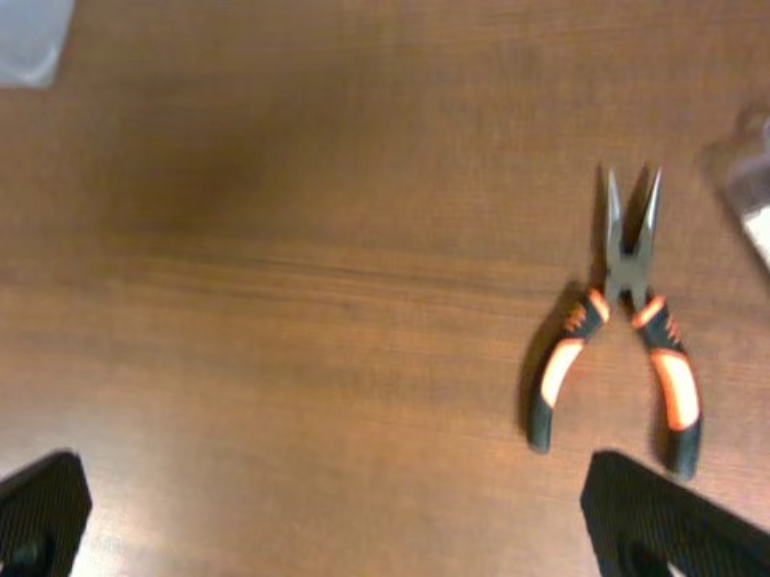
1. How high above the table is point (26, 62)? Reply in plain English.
Relative to the table, the height of point (26, 62) is 2.5 cm.
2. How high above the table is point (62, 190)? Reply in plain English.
Measured up from the table, point (62, 190) is at 0.0 cm.
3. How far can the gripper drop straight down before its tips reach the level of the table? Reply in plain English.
To bring its tips level with the table, the hand must descend 22.8 cm.
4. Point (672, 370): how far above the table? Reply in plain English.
Measured up from the table, point (672, 370) is at 1.7 cm.
